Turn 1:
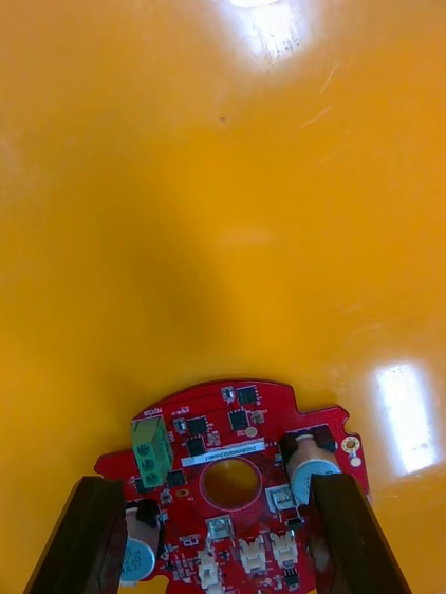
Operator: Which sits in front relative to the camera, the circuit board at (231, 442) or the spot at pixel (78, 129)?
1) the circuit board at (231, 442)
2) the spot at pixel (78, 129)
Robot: 2
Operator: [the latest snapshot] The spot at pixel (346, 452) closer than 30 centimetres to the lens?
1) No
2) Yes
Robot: 2
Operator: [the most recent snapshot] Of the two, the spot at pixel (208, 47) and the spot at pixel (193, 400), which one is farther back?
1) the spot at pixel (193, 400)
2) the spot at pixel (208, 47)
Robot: 1
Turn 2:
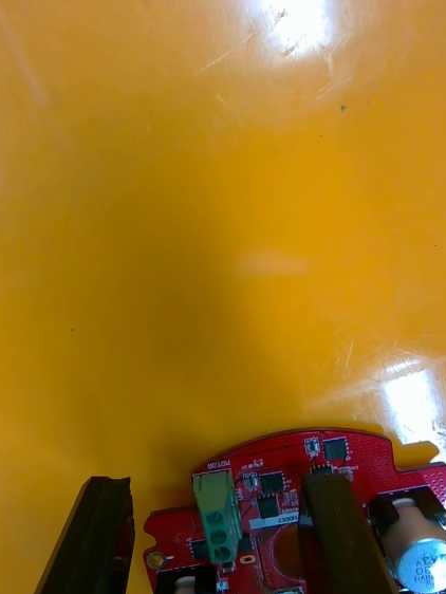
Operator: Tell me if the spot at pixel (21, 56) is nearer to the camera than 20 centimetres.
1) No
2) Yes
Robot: 2
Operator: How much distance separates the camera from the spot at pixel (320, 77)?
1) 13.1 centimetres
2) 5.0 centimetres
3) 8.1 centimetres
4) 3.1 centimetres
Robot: 3
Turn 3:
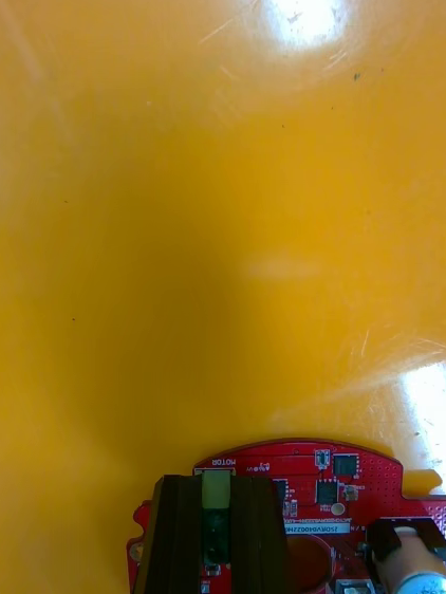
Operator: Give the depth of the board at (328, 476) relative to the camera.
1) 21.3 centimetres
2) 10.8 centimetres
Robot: 2
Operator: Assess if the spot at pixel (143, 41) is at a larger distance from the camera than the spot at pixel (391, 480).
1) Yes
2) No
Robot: 2
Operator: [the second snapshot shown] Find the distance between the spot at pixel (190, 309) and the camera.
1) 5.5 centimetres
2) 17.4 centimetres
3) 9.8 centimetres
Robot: 3
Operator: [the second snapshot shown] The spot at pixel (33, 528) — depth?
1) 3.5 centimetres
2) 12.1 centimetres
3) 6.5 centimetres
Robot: 2
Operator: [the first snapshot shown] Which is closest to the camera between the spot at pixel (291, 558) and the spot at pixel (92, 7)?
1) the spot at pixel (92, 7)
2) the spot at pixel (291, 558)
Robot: 1
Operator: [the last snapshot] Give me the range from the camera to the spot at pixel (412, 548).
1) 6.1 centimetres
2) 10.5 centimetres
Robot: 2
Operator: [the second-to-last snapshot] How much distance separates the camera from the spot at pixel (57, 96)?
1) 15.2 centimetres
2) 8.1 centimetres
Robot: 2
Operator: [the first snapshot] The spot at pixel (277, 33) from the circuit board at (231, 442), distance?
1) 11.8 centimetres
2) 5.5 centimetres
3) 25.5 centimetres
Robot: 1
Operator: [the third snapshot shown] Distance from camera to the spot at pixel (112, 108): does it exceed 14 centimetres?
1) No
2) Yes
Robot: 1
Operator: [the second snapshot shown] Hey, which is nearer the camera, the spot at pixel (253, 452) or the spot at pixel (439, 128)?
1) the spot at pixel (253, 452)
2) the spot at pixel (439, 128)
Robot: 2
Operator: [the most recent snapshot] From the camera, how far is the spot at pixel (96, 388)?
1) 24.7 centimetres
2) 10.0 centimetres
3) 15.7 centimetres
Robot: 2
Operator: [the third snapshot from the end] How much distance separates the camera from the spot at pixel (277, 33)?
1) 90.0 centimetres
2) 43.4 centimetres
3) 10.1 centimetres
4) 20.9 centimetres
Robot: 3
